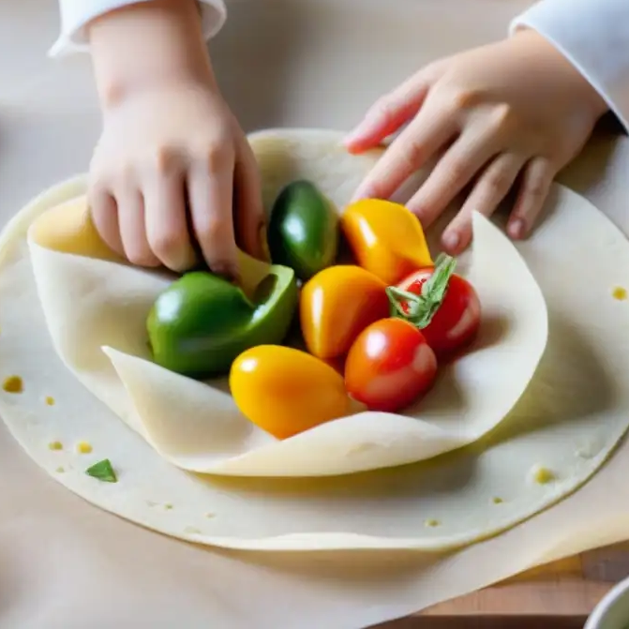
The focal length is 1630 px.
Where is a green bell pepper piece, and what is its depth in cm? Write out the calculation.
Location: (217, 321)
Endpoints: (148, 342), (296, 294)
Span in the image = sqrt((296 - 148)**2 + (342 - 294)**2) = 156 px
Physical span ~ 6.3 cm
Depth = focal length * physical span / span in the image = 1630 * 6.3 / 156 = 65.8 cm
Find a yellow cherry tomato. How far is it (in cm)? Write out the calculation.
Location: (286, 390)
Endpoints: (229, 376), (348, 405)
Span in the image = sqrt((348 - 229)**2 + (405 - 376)**2) = 122 px
Physical span ~ 4.8 cm
Depth = focal length * physical span / span in the image = 1630 * 4.8 / 122 = 64.1 cm
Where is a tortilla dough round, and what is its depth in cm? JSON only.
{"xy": [376, 500], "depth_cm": 63.5}
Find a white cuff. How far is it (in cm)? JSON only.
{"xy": [625, 37], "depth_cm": 78.7}
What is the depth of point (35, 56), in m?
0.82
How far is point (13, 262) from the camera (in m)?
0.71
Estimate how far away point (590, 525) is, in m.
0.62
